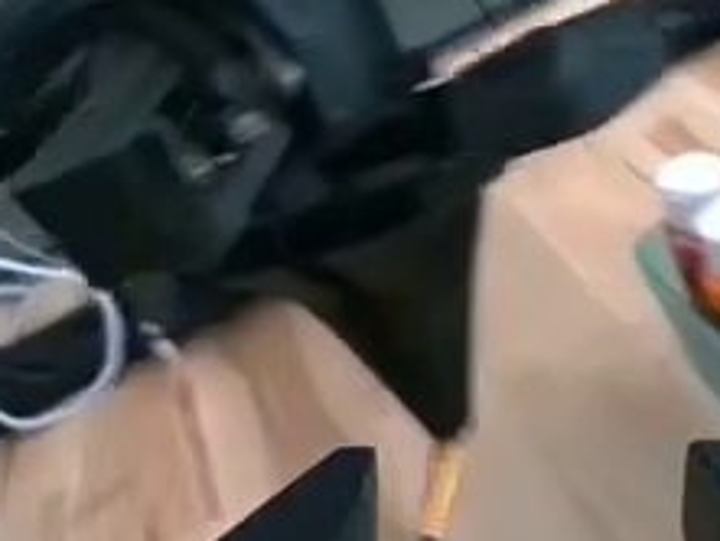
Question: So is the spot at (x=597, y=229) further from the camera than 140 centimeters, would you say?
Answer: No

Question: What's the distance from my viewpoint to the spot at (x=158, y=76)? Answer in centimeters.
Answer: About 23.3 centimeters

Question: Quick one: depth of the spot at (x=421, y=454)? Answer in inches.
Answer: About 20.1 inches

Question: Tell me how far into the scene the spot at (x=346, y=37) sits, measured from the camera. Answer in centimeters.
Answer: About 26.1 centimeters

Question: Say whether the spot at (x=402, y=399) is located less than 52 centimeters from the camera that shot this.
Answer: Yes

